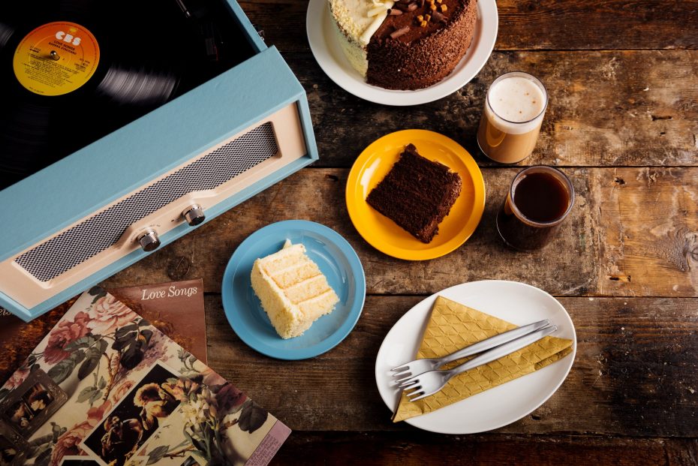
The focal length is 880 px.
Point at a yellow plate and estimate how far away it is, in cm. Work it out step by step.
Position in the image: (389, 229)
Endpoints: (347, 188), (484, 202)
Apparent size = √((484 − 347)² + (202 − 188)²) = 138 px
True size ≈ 18.4 cm
Distance = focal length × true size ÷ apparent size = 880 × 18.4 ÷ 138 = 117.3 cm
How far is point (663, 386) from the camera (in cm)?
111.7
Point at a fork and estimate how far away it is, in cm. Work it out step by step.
Position in the image: (443, 377)
Endpoints: (405, 392), (557, 328)
Apparent size = √((557 − 405)² + (392 − 328)²) = 165 px
True size ≈ 20.4 cm
Distance = focal length × true size ÷ apparent size = 880 × 20.4 ÷ 165 = 108.8 cm
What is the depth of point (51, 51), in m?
1.093
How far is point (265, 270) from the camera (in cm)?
111.0
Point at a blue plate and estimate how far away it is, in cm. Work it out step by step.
Position in the image: (329, 265)
Endpoints: (228, 317), (360, 262)
Apparent size = √((360 − 228)² + (317 − 262)²) = 143 px
True size ≈ 18.7 cm
Distance = focal length × true size ÷ apparent size = 880 × 18.7 ÷ 143 = 115.1 cm
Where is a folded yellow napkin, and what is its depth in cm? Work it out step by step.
Position in the image: (464, 334)
Endpoints: (401, 395), (570, 340)
Apparent size = √((570 − 401)² + (395 − 340)²) = 178 px
True size ≈ 22.1 cm
Distance = focal length × true size ÷ apparent size = 880 × 22.1 ÷ 178 = 109.3 cm
